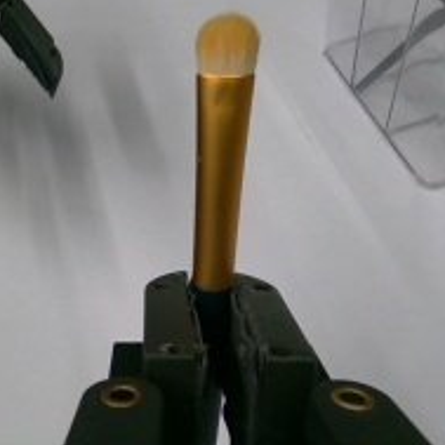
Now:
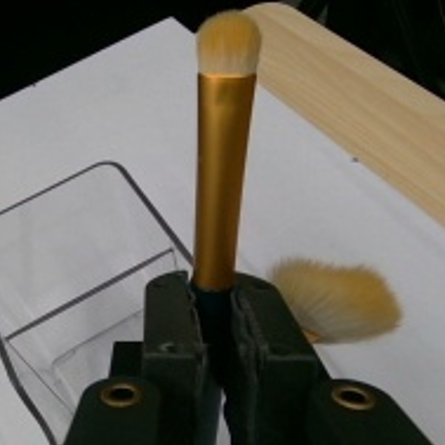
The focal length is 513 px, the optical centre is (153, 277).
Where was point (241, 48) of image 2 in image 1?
moved
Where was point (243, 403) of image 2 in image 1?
on the gripper
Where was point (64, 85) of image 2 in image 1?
out of view
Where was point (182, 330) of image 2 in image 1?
on the gripper
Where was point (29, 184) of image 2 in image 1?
out of view
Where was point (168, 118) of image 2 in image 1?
out of view
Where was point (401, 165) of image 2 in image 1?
out of view
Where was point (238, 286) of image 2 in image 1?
on the gripper
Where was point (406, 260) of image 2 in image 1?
out of view
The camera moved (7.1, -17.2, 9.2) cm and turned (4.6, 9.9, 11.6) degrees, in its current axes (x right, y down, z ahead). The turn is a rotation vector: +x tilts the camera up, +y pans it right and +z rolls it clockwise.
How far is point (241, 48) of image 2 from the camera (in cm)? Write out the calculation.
In image 1: it moved, so can't triangulate
Depth by eye ≈ 7.1 cm
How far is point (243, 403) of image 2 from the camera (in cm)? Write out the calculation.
In image 1: it moves with the camera, so can't triangulate
Depth by eye ≈ 8.1 cm
